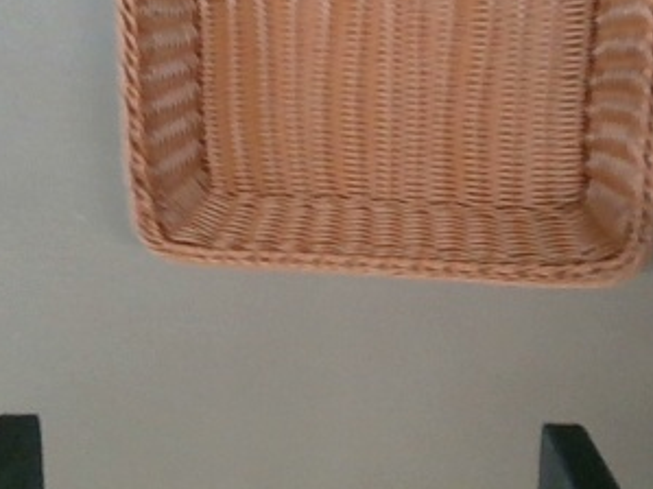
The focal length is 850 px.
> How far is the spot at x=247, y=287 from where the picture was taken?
652mm.
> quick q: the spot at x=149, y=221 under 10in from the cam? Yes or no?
No.
